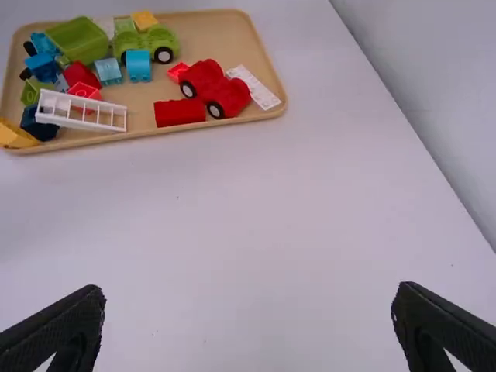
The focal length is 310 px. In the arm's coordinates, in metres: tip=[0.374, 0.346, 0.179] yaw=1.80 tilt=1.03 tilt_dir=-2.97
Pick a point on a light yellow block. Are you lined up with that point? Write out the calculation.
Light yellow block: at (14, 137)
Spot straight below the gripper: (231, 357)
Gap right in the picture ≈ -0.249 m
Gap up in the picture ≈ 0.213 m
Picture right, in the arm's axes = (cos(yaw), sin(yaw)) = (cos(1.80), sin(1.80)) = (-0.227, 0.974)
Picture up, in the arm's axes = (-sin(yaw), cos(yaw)) = (-0.974, -0.227)
Move = gap right × picture right + gap up × picture up = -0.249 × (-0.227, 0.974) + 0.213 × (-0.974, -0.227) = (-0.151, -0.291) m
Goal = tip + move = (0.374, 0.346) + (-0.151, -0.291) = (0.223, 0.055) m
Length of the move = √((-0.151)² + (-0.291)²) = 0.328 m
Lined up (within 0.02 m)? 0.328 ≥ 0.02, so no
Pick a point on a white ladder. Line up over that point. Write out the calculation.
White ladder: at (57, 104)
Spot straight below the gripper: (231, 357)
Gap right in the picture ≈ -0.215 m
Gap up in the picture ≈ 0.262 m
Picture right, in the arm's axes = (cos(yaw), sin(yaw)) = (cos(1.80), sin(1.80)) = (-0.227, 0.974)
Picture up, in the arm's axes = (-sin(yaw), cos(yaw)) = (-0.974, -0.227)
Move = gap right × picture right + gap up × picture up = -0.215 × (-0.227, 0.974) + 0.262 × (-0.974, -0.227) = (-0.206, -0.269) m
Goal = tip + move = (0.374, 0.346) + (-0.206, -0.269) = (0.168, 0.077) m
Length of the move = √((-0.206)² + (-0.269)²) = 0.339 m
Already lined up (within 0.02 m)? 0.339 ≥ 0.02, so no
